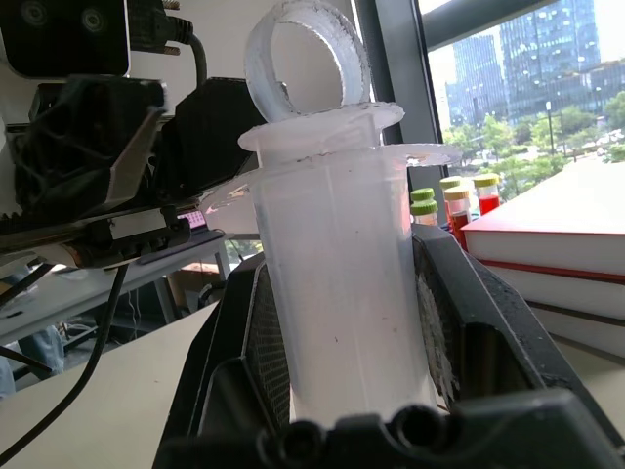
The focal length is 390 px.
Say how far pixel (x=606, y=362) is from the syringe barrel located at (x=343, y=292). Measure in mm.
=> 321
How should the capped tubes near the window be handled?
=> They should be kept upright with their caps closed and lifted gently to avoid spilling their contents.
From the camera's point of view, is pixel (x=445, y=261) or pixel (x=584, y=302) farther away?
=> pixel (x=584, y=302)
Guess how far the syringe barrel located at (x=343, y=292) is from the lens. Measure in mm.
=> 79
does pixel (x=178, y=223) sit closer to the lens than pixel (x=287, y=370) does
True or false?
=> false
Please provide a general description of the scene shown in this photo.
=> A translucent white plastic syringe-like object with a ring on top stands between the black jaws of a gripper, above a pale tabletop. Black robotic equipment and cables are on the left, while capped tubes, some holding red contents, and a stack of thick books or similar objects are on the right. A window behind them shows trees and tall buildings.
